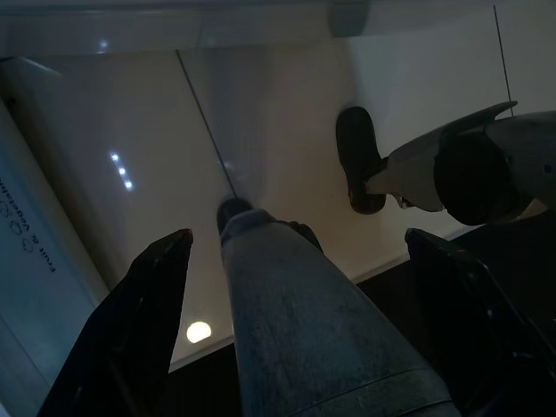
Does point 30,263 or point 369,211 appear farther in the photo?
point 369,211

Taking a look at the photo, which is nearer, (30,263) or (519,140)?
(519,140)

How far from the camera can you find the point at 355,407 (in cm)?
10.1

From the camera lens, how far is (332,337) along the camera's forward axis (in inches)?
4.90

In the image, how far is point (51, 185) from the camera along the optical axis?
516 millimetres

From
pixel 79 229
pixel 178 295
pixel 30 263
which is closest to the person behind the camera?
pixel 178 295

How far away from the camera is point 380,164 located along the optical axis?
56.7 centimetres

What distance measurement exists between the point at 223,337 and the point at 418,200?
41.4cm

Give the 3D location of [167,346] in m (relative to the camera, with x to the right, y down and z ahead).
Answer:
(-0.027, 0.034, 0.087)

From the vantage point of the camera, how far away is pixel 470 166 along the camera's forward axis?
12.24 inches

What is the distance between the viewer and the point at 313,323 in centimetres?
13.1

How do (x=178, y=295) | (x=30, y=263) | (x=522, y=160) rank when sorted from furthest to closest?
(x=30, y=263), (x=522, y=160), (x=178, y=295)

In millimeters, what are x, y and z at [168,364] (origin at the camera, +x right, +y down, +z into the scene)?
(-27, 38, 87)

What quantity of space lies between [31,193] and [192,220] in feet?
0.770

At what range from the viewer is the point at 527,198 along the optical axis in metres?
0.282

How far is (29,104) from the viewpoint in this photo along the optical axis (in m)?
0.493

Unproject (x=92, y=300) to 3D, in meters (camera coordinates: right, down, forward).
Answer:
(-0.243, 0.121, 0.463)

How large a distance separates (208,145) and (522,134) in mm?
430

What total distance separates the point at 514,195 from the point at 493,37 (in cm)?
52.4

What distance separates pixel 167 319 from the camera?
87mm

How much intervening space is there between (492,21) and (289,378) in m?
0.774

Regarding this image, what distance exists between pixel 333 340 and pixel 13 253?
16.03 inches

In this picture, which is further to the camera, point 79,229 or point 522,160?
point 79,229
